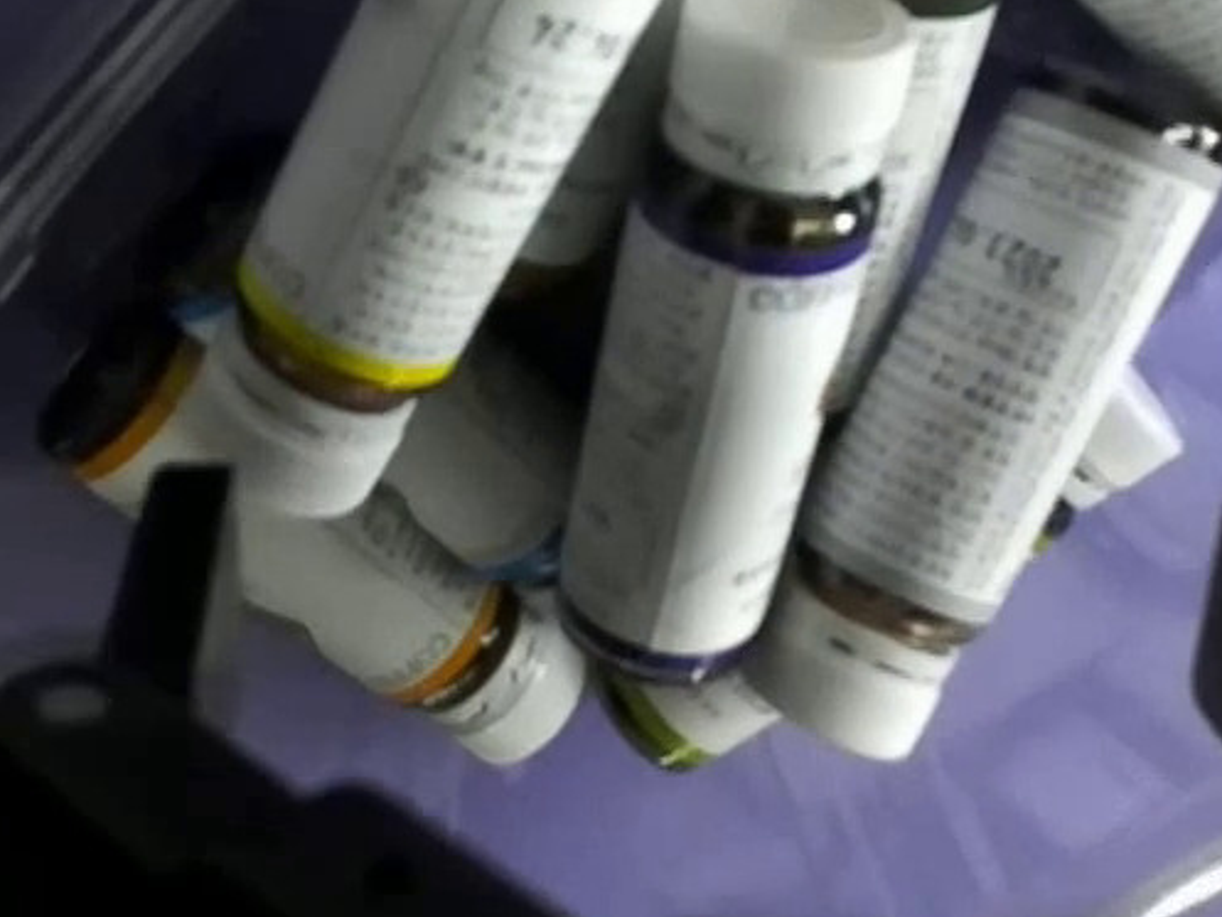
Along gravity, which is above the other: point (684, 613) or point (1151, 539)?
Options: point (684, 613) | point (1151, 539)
point (684, 613)
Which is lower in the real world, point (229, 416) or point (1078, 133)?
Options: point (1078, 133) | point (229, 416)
point (1078, 133)
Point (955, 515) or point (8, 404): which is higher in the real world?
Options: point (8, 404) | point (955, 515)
point (955, 515)
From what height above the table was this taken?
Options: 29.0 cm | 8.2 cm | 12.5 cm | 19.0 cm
19.0 cm
